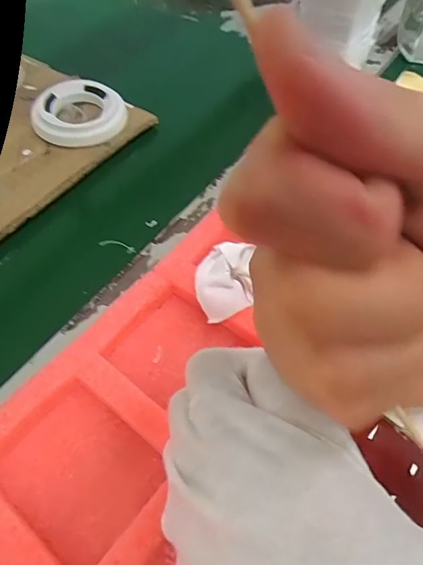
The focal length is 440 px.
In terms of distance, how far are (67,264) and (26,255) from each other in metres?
0.04

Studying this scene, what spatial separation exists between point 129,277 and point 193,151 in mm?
693

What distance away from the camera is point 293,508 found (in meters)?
0.11

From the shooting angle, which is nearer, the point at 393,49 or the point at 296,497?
the point at 296,497

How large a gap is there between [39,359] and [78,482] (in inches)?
2.97

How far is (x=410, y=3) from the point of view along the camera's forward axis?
16.15 inches

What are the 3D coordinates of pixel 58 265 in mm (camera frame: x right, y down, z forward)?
(-155, -17, 444)

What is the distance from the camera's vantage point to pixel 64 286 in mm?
449

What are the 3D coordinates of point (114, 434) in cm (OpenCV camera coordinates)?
(-4.5, 7.1, 20.5)

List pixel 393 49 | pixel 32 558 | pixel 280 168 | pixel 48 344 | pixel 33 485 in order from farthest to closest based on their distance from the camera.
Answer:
1. pixel 393 49
2. pixel 48 344
3. pixel 33 485
4. pixel 32 558
5. pixel 280 168

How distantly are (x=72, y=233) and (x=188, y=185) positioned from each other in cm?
56.3

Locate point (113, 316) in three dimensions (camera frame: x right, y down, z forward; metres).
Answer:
(-0.051, 0.018, 0.227)

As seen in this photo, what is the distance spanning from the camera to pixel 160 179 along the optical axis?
3.157 feet

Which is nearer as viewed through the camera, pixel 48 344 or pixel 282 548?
pixel 282 548

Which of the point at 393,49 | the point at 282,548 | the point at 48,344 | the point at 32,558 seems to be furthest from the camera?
the point at 393,49

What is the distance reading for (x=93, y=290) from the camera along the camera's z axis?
0.46m

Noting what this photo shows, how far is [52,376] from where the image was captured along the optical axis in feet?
0.68

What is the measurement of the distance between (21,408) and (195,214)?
0.17 meters

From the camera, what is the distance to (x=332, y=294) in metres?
0.09

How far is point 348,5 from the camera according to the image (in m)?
0.28

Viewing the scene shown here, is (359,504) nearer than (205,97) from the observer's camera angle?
Yes

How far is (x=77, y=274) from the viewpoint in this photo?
45.1 cm

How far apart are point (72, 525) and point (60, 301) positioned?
29.5 centimetres
